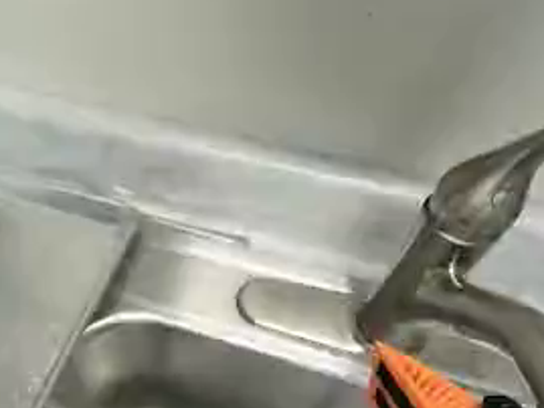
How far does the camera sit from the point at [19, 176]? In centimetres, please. ~45.5 cm
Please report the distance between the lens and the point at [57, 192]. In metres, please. ~0.449 m
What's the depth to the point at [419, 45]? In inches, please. ~13.8 in
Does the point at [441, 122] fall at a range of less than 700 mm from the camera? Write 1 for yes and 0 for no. 1
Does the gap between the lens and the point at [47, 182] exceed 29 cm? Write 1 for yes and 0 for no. 1
